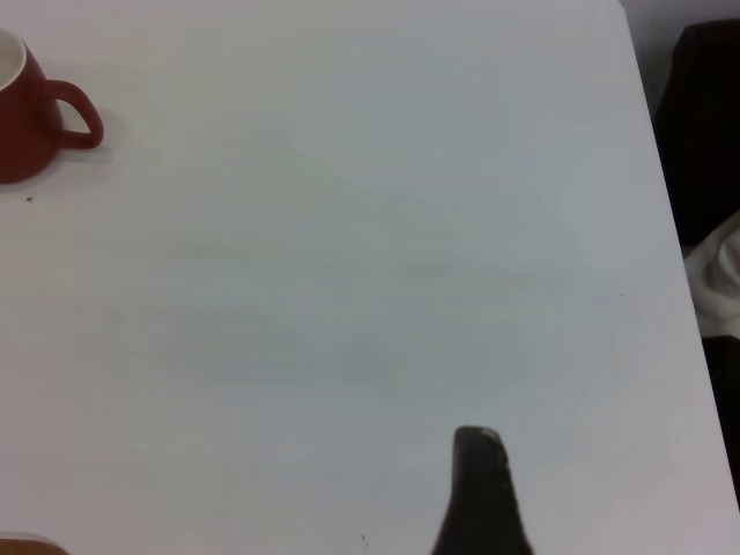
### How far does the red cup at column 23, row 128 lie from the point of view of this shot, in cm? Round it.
52

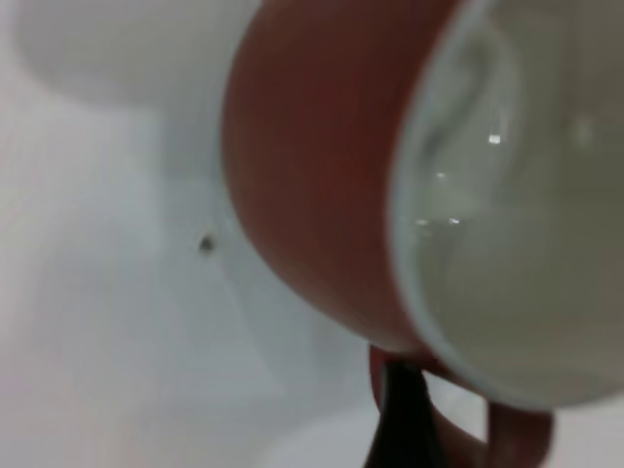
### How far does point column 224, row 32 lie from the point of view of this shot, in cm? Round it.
16

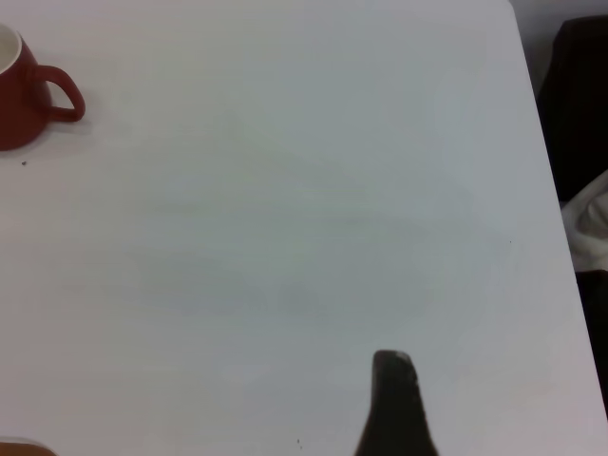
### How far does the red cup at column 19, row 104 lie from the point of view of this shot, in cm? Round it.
52

